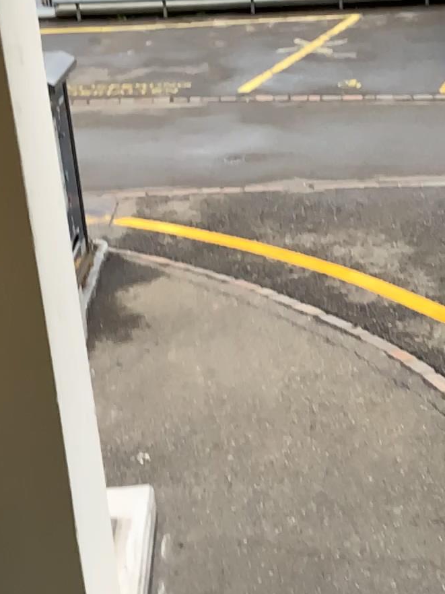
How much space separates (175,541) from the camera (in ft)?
13.3

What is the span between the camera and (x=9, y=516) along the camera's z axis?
2.76 m

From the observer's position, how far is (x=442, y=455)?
14.6 feet

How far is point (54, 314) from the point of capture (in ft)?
8.45

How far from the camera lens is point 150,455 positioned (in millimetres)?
4638

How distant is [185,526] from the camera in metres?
4.11

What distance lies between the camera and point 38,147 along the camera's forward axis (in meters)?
2.54

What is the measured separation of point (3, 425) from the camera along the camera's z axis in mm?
2660

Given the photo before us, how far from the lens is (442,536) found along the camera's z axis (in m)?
3.88
